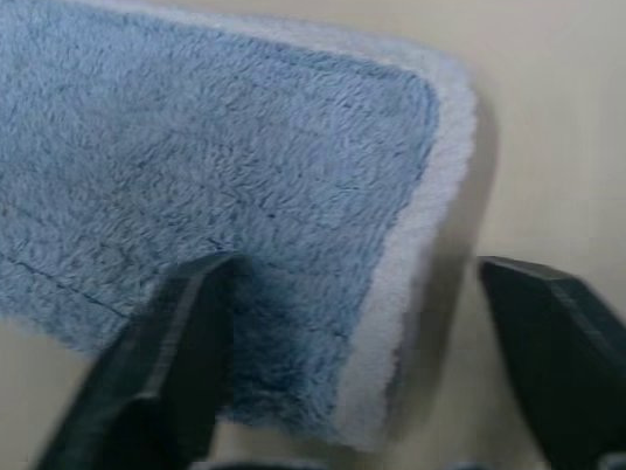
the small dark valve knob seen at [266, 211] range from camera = not visible
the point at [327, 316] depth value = 91mm
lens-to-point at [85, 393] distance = 60mm
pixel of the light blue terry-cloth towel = [211, 185]
